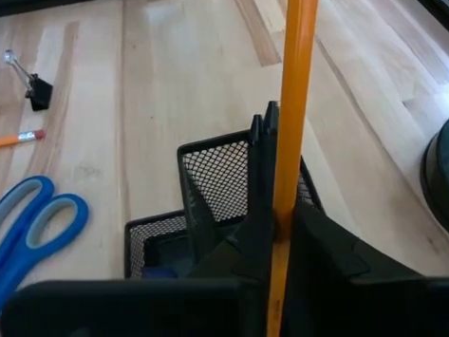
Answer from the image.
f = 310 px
The vertical component of the small black binder clip at pixel (x=39, y=89)'s offset from the gripper axis, in the wrist image, is two centimetres up.
Right now, the orange pencil at pixel (x=28, y=136) is twenty-eight centimetres from the gripper tips.
To bring the tool in line with the small black binder clip at pixel (x=39, y=89), nudge it left.
Along where the gripper points, the separation between its tips and the small black binder clip at pixel (x=39, y=89) is twenty-one centimetres.
